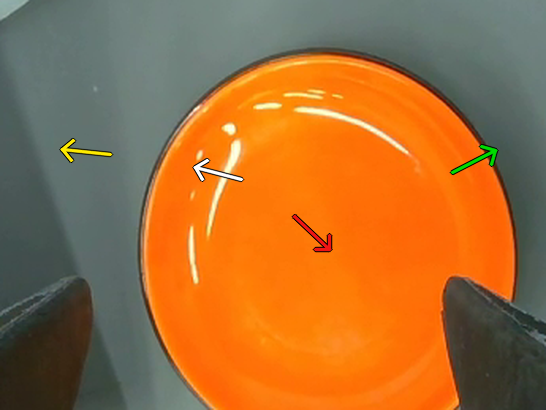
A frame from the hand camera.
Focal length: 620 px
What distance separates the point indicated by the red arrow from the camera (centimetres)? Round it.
25

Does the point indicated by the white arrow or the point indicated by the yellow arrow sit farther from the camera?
point indicated by the yellow arrow

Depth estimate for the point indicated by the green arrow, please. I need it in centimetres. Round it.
23

